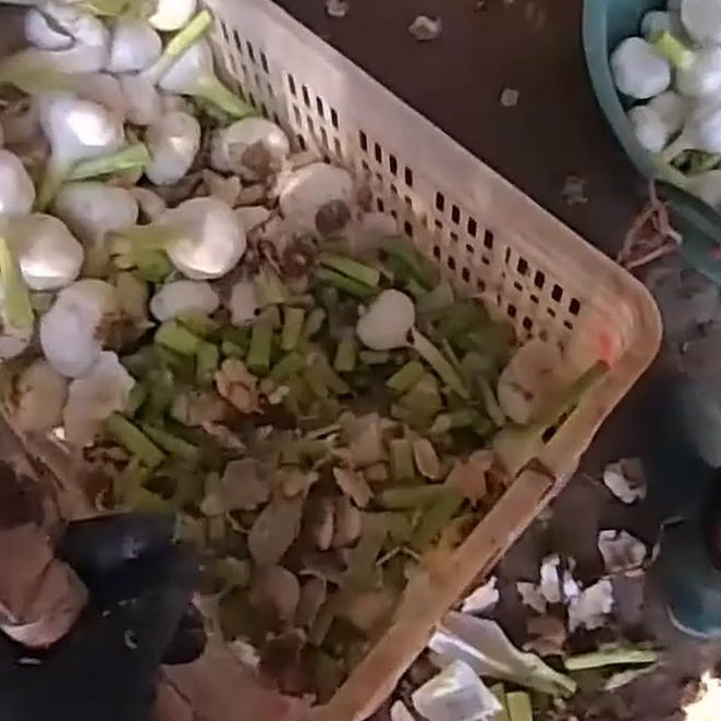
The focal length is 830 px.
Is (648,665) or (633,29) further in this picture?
(633,29)

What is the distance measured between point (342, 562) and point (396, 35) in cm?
67.8

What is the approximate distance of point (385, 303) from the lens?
2.215ft

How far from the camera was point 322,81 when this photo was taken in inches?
24.99

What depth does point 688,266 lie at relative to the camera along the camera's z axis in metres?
0.848

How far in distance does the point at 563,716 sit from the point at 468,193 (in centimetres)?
45.0

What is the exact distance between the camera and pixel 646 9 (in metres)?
0.886

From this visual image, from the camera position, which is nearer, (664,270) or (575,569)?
(575,569)

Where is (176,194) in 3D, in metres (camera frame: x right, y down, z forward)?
(-0.155, -0.143, 0.732)

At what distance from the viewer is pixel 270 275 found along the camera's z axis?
2.241 ft

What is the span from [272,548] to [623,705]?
355 mm

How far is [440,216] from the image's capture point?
64.5 cm

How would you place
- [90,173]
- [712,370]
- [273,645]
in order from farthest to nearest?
[712,370] → [90,173] → [273,645]

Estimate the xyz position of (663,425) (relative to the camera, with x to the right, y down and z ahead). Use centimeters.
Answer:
(28.4, 6.1, 75.0)

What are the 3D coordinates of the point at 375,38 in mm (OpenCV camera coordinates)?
(19, -390, 997)

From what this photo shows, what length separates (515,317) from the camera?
664 millimetres

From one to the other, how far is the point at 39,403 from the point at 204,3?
341 millimetres

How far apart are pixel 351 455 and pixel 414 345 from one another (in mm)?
115

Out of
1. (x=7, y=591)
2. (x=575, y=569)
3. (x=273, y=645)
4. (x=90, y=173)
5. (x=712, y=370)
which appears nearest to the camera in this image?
(x=7, y=591)

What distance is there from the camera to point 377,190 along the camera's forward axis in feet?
2.253

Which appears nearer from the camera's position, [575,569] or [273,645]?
[273,645]

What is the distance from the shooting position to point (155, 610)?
29.4 cm

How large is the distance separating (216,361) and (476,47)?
0.557 meters
